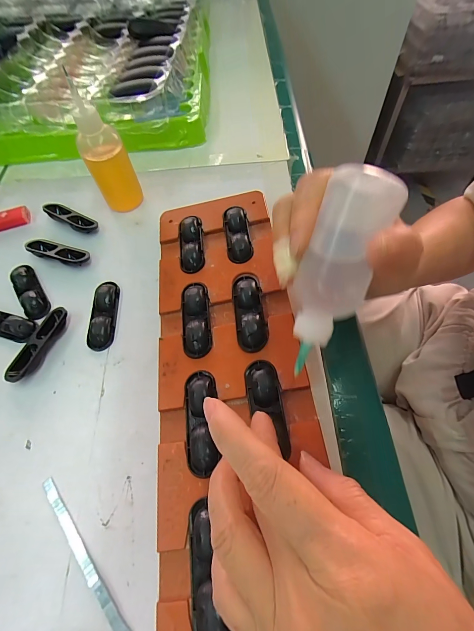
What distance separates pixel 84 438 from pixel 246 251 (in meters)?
0.177

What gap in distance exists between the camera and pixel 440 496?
0.972 feet

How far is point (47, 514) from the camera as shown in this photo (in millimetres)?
181

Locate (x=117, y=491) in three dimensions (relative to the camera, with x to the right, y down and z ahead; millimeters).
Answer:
(-73, 107, 186)

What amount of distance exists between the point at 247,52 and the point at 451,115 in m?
0.939

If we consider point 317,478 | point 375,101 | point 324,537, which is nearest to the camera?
point 324,537

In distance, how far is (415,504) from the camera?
29.9 cm

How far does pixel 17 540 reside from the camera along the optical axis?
17.6 centimetres

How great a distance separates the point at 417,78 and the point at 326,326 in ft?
4.075

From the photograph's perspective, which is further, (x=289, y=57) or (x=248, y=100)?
(x=289, y=57)

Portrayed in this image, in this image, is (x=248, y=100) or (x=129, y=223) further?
(x=248, y=100)

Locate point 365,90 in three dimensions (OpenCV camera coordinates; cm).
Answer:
(45.7, -80.1, 108.9)

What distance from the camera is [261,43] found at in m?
0.527

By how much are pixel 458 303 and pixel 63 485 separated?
1.441ft

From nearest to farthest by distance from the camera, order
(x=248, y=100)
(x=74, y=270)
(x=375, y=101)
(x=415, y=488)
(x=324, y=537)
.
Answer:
(x=324, y=537) < (x=74, y=270) < (x=415, y=488) < (x=248, y=100) < (x=375, y=101)

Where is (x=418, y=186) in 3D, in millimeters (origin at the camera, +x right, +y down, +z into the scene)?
(867, -615, 1462)

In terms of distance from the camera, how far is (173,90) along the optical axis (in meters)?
0.334

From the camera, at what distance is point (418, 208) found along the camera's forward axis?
1.419m

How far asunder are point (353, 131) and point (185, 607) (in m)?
1.520

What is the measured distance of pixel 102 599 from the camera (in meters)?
0.159

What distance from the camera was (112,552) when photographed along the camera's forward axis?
17.1cm

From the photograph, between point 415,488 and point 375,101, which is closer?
point 415,488

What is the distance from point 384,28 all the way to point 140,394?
3.962ft
